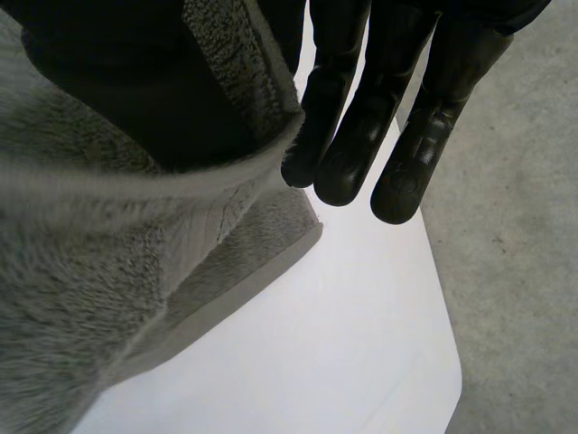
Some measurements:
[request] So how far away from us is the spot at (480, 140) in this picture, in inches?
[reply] approx. 22.4 in
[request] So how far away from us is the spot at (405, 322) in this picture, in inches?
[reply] approx. 19.8 in
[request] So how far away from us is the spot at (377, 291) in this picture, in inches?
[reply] approx. 17.9 in
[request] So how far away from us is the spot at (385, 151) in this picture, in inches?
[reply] approx. 23.0 in
